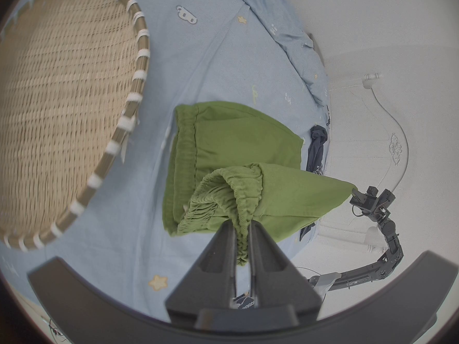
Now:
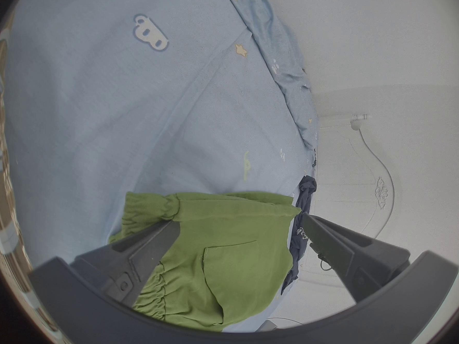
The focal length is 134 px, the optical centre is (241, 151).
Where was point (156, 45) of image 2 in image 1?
[191, 21]
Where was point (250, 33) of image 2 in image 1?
[248, 6]
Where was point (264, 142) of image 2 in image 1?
[268, 83]
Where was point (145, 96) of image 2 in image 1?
[191, 45]
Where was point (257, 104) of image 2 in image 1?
[259, 56]
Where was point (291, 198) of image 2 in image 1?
[301, 138]
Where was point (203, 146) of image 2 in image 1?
[224, 73]
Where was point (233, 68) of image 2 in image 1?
[238, 32]
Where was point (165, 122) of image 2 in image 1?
[202, 58]
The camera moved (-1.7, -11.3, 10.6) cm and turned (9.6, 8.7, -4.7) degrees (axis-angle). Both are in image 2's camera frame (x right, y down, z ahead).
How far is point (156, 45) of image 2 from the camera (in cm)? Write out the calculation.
Match in image 1: (191, 21)
Lens distortion: too large to triangulate
Estimated depth ~ 10.6 cm
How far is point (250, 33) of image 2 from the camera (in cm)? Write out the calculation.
Match in image 1: (248, 6)
Lens distortion: too large to triangulate
Estimated depth ~ 28.6 cm
